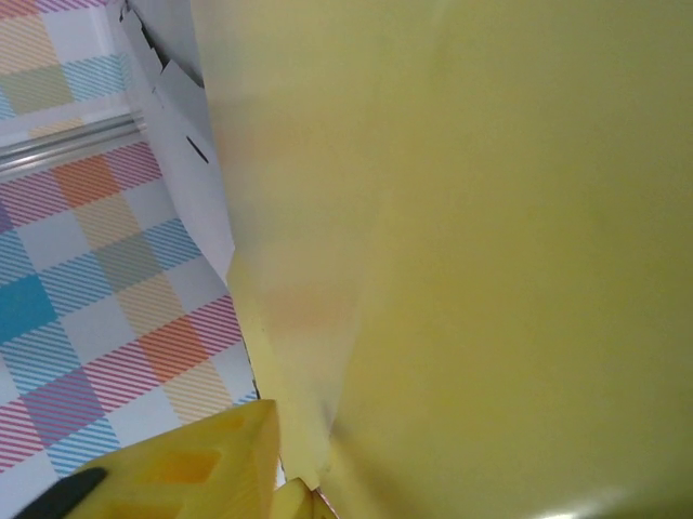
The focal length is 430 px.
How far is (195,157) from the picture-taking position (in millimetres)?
407

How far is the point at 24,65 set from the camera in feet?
1.980

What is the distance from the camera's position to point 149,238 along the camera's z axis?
0.765 m

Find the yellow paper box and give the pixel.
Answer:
(487, 216)

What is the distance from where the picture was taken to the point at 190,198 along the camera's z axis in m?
0.497

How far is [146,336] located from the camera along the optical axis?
711mm

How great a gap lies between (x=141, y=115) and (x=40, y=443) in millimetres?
530

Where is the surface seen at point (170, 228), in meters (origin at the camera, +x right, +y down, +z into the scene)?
(-0.315, -0.060, 0.782)

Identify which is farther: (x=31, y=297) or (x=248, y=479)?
(x=31, y=297)

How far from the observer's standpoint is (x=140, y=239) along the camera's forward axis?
76.0 cm

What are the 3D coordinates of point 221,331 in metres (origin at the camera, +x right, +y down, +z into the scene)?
(-0.212, 0.124, 0.749)

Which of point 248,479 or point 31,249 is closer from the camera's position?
point 248,479

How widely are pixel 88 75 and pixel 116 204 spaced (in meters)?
0.217

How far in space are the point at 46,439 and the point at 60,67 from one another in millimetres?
557

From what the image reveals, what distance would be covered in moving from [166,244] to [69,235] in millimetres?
157

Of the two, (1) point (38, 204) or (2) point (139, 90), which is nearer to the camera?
(2) point (139, 90)

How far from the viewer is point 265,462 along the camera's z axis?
0.081m

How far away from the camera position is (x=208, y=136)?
0.369 meters
